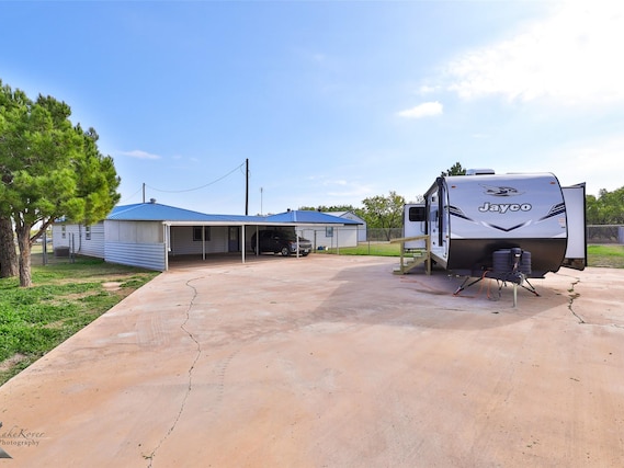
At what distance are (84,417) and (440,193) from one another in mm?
8609

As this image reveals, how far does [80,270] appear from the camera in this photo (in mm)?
14057

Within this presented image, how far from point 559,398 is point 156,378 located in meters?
4.08

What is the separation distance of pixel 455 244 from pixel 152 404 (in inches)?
272

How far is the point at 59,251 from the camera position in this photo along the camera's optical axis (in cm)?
2087

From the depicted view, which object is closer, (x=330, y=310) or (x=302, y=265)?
(x=330, y=310)

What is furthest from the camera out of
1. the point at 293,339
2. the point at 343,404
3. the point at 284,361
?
the point at 293,339

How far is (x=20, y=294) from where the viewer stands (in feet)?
27.0

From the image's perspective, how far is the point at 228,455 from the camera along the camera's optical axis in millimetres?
2478

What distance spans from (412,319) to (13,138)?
9.99 metres

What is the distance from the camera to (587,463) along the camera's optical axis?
239cm

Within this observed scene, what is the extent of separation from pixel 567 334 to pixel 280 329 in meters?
4.34

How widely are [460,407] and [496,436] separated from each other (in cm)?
45

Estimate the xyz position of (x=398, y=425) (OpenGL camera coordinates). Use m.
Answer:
(0.70, -1.56, -2.83)

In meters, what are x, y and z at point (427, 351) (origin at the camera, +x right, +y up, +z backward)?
(1.50, -1.53, -4.54)

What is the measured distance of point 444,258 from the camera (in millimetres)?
8902

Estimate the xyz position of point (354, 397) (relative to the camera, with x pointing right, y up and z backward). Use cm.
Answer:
(41, -155, -330)

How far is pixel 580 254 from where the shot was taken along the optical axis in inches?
326

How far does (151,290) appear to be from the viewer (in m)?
9.40

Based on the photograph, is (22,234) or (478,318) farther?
(22,234)

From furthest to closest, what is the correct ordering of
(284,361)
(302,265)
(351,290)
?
(302,265) > (351,290) > (284,361)

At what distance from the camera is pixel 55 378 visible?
12.6 ft
